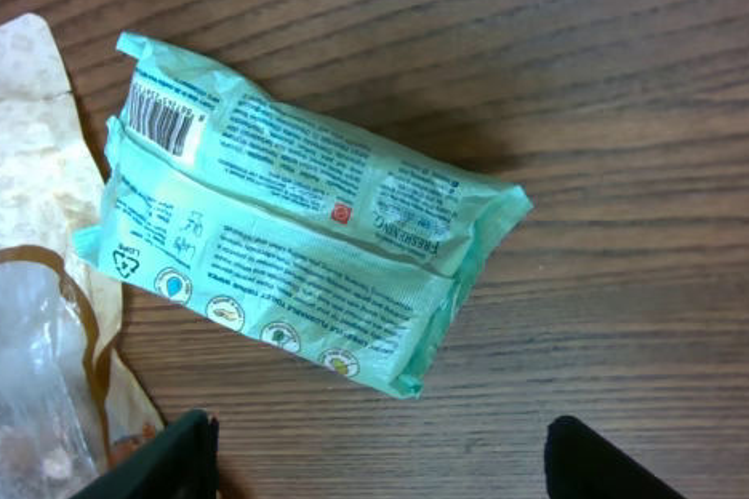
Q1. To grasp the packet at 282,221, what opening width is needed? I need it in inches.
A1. Measured across, the packet at 282,221 comes to 2.8 in.

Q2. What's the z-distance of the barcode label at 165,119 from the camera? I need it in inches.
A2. In camera coordinates, the barcode label at 165,119 has a depth of 5.7 in.

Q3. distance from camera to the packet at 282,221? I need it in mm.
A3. The estimated depth of the packet at 282,221 from the camera is 150 mm.

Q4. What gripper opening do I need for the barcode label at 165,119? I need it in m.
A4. For the barcode label at 165,119, the width is 0.013 m.

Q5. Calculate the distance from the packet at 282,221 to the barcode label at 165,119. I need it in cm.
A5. The direct distance between the packet at 282,221 and the barcode label at 165,119 works out to 4.3 cm.

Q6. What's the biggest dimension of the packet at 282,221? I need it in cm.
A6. Taking its longest dimension, the packet at 282,221 measures about 12.4 cm.

